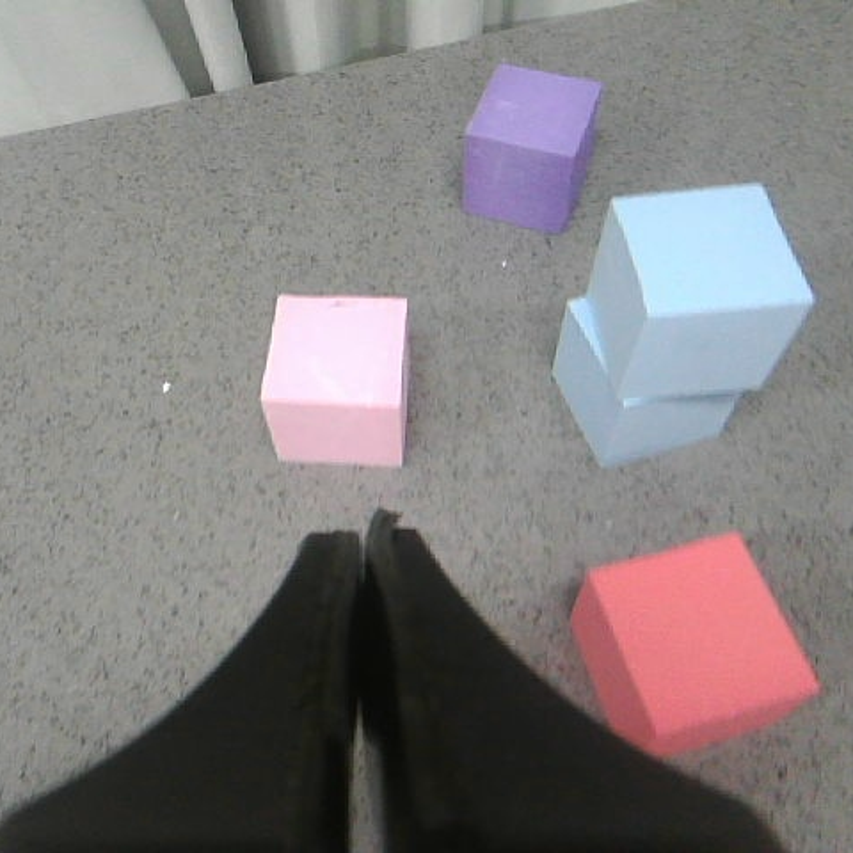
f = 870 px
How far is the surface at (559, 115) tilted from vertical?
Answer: 90°
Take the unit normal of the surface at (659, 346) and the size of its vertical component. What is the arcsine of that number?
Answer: 2°
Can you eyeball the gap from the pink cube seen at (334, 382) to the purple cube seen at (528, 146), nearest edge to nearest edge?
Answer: 11.2 cm
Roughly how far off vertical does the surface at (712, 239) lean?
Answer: 90°
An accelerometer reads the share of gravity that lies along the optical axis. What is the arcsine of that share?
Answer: 60°
